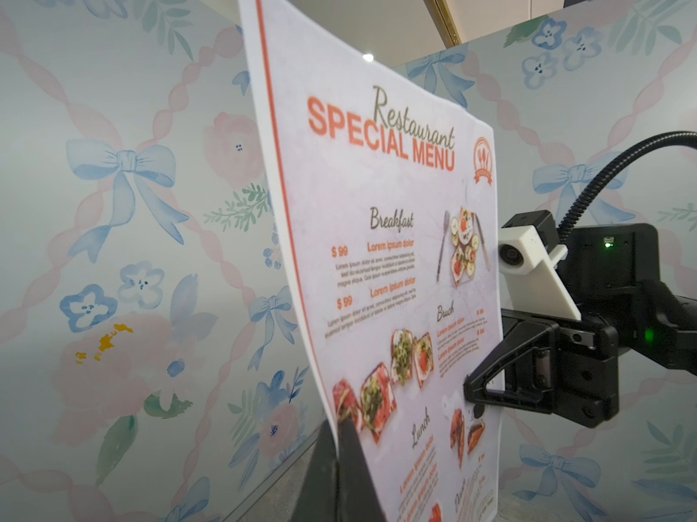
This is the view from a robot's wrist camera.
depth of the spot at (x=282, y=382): 74 centimeters.
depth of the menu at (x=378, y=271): 11 centimeters.
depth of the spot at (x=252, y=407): 66 centimeters.
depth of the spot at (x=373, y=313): 11 centimeters.
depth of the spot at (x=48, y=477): 36 centimeters.
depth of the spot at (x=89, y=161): 39 centimeters.
